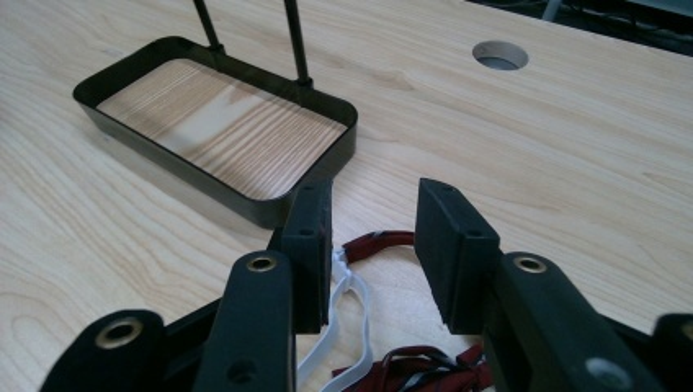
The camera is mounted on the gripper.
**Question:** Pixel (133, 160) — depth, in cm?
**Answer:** 25.4 cm.

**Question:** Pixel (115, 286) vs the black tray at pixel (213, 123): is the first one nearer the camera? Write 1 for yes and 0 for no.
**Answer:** 1

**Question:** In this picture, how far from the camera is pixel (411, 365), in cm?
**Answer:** 16.0 cm.

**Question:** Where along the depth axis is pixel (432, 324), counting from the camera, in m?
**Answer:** 0.180 m.

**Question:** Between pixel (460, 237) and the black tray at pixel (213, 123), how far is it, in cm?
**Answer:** 23.2 cm.

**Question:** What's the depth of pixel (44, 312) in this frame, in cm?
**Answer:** 18.8 cm.

